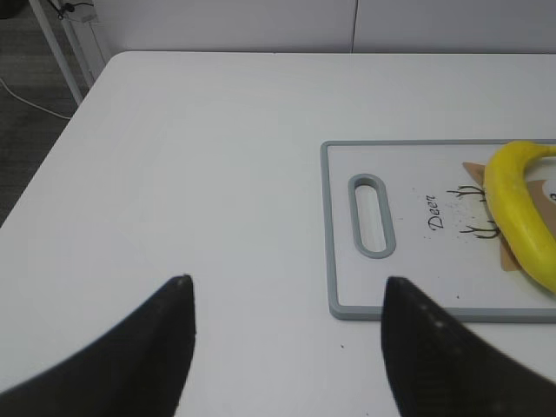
Input: How far does the TCP still need to travel forward to reach the level of the board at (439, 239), in m? Round it. Just the number.
Output: 0.27
Input: Operator question: is the board on the right of the gripper? Reply YES or NO.
Output: YES
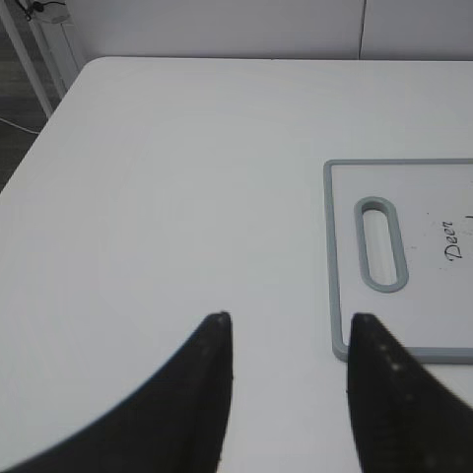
Input: How far does the TCP still need to travel forward to reach the level of the board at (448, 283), in m? Round it. Just the number.
Output: 0.26
Input: Operator question: is the board on the right of the gripper? Reply YES or NO.
Output: YES
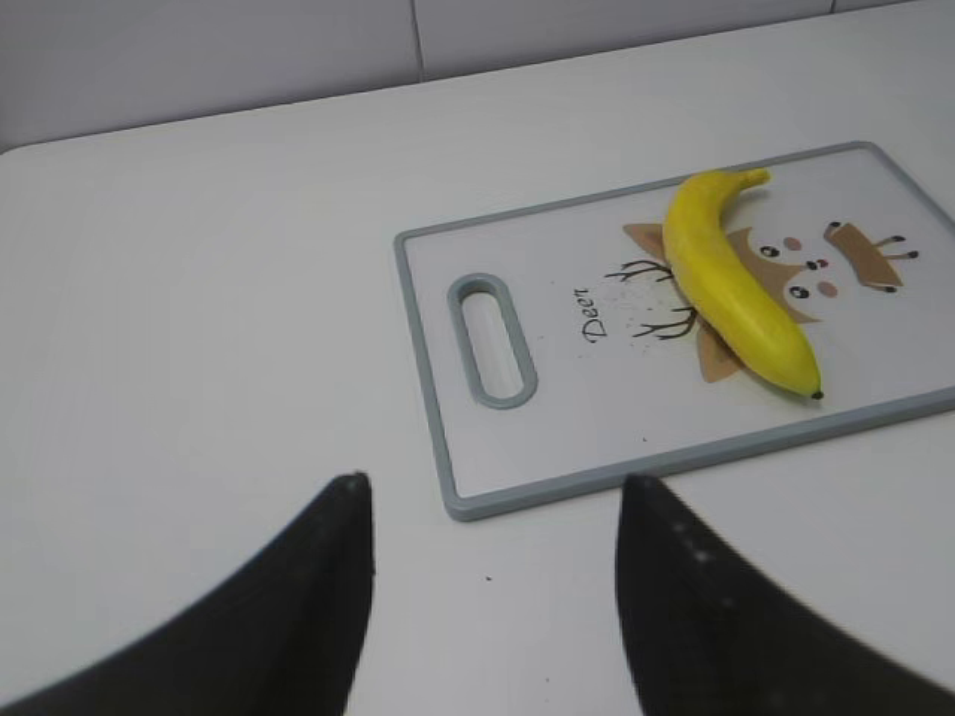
Input: How far does the TCP still need to travel forward to reach the level of the board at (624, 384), in m? Round it. Just the number.
Output: 0.28
Input: Operator question: is the board on the right of the gripper? Reply YES or NO.
Output: YES
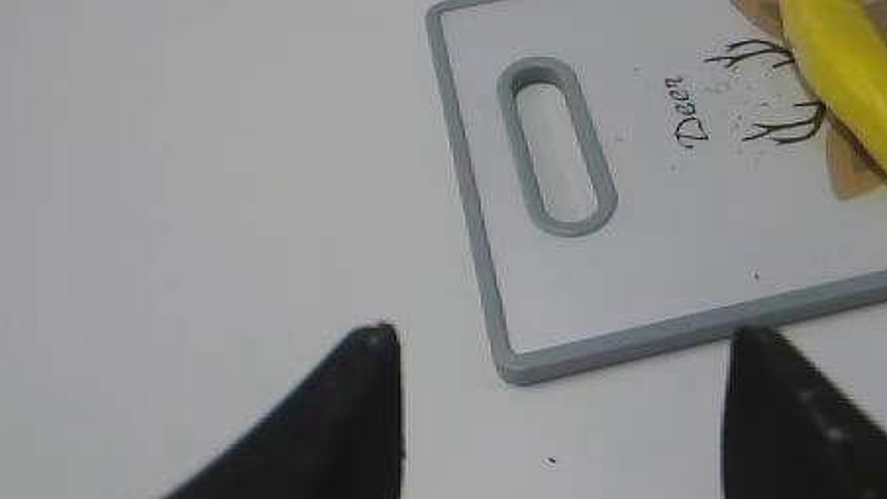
Input: How far does the TCP still need to travel forward to reach the level of the board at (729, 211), in m? Round it. Just the number.
Output: 0.28
Input: Operator question: is the board on the right of the gripper? Reply YES or NO.
Output: YES
